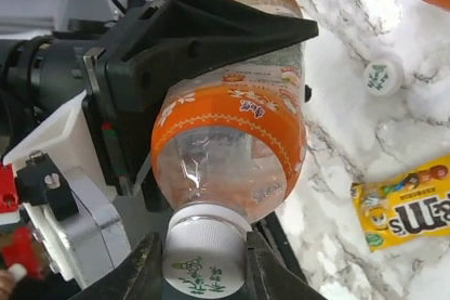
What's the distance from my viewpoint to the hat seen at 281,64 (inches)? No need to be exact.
This photo doesn't show any hat.
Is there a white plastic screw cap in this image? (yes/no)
Yes
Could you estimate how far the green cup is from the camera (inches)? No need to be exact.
I can't find the green cup in this picture.
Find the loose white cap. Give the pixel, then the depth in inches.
382,74, 13in
